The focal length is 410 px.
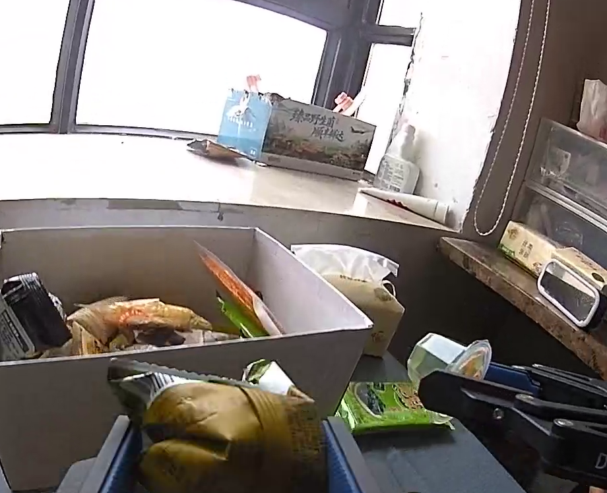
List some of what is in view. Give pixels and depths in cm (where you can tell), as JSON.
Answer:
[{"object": "cluttered shelf", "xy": [589, 192]}, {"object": "green snack packet", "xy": [391, 405], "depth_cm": 40.0}, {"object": "yellow-brown snack bag", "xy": [233, 444], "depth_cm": 8.6}, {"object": "white cardboard box", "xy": [55, 391], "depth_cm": 18.4}]

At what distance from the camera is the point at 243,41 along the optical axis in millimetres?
999

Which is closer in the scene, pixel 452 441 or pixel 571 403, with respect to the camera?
pixel 571 403

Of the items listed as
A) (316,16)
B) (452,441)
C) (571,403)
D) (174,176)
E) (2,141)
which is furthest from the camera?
(316,16)

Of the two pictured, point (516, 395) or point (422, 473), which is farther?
point (422, 473)

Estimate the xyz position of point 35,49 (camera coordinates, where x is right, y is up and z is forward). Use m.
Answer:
(-0.581, 0.499, 0.717)

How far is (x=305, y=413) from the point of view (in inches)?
4.14

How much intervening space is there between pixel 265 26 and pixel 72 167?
2.426 feet

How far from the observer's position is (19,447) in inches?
7.10

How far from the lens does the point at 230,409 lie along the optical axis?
0.307 feet

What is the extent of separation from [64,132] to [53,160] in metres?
0.34

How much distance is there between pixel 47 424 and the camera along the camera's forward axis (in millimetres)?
188

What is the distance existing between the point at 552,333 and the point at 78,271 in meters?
0.68

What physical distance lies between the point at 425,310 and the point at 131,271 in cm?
66.0

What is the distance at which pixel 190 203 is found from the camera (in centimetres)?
48.4

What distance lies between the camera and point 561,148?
2.664 ft

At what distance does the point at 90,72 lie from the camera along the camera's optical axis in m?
0.82

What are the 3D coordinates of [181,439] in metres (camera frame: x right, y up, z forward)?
(-0.029, -0.047, 0.088)
